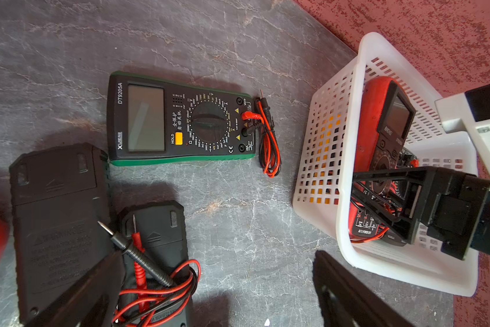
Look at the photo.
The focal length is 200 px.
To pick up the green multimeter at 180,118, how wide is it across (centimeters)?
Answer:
8 cm
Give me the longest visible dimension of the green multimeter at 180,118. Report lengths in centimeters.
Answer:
15 cm
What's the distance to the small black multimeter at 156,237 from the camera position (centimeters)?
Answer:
18 cm
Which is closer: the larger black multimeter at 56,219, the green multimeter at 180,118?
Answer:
the larger black multimeter
